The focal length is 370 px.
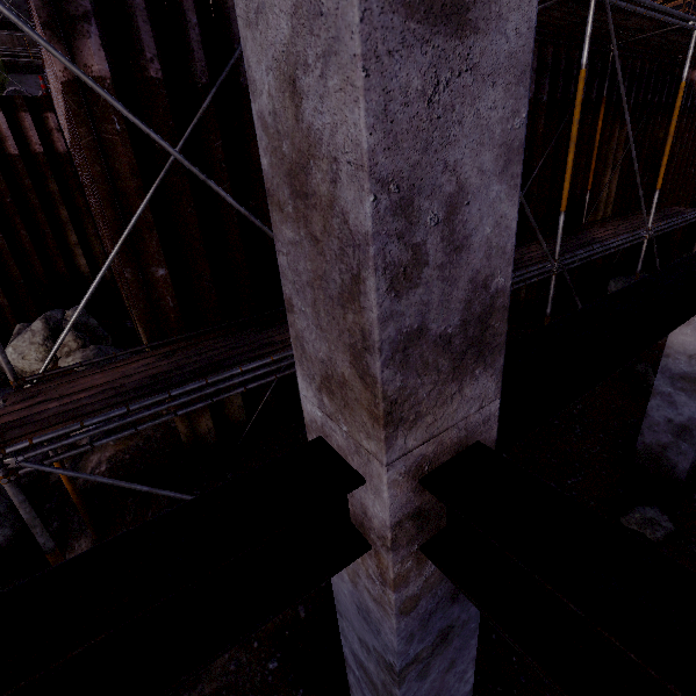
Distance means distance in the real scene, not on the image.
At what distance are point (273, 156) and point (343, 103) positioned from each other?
428 millimetres

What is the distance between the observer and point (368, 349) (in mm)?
1069

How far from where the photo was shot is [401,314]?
3.42 ft

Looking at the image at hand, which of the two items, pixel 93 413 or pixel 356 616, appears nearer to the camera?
pixel 356 616

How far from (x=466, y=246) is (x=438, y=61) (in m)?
0.47

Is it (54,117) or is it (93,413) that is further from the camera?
(54,117)

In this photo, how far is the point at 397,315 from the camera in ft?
3.40

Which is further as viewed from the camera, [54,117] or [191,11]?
[54,117]

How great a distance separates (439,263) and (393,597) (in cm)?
133

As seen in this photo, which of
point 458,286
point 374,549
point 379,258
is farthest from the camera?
point 374,549

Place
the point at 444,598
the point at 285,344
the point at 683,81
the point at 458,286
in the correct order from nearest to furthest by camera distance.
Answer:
1. the point at 458,286
2. the point at 444,598
3. the point at 285,344
4. the point at 683,81

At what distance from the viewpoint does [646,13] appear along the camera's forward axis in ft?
19.4

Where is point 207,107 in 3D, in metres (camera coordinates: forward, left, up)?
(4.38, 1.66, 2.85)

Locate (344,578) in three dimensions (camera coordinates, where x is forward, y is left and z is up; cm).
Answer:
(200, 2, -122)

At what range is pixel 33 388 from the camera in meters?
4.06

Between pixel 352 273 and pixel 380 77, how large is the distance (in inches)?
17.6

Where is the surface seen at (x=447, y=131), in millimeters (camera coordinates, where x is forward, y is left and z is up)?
(933, -256, 552)

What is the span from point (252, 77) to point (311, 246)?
1.81 feet

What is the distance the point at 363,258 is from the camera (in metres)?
0.95

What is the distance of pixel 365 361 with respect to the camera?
111 cm

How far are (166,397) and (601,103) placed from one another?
11.2m

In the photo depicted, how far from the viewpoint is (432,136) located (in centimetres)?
91

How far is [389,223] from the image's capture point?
3.02 feet
